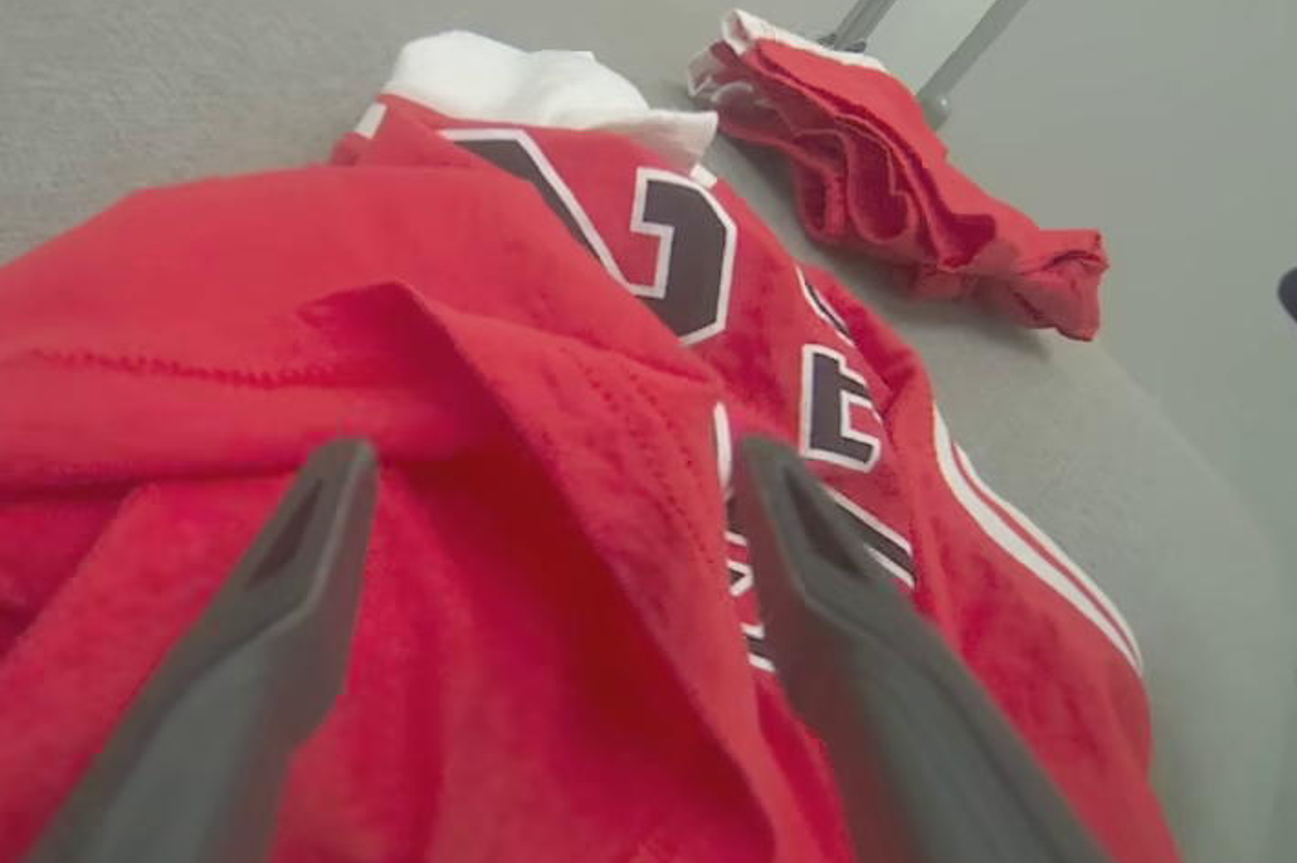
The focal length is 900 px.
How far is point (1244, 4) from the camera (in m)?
0.87
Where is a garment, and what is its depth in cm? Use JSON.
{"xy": [811, 99], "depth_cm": 34.2}
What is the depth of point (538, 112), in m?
0.21
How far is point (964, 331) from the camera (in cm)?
37.8
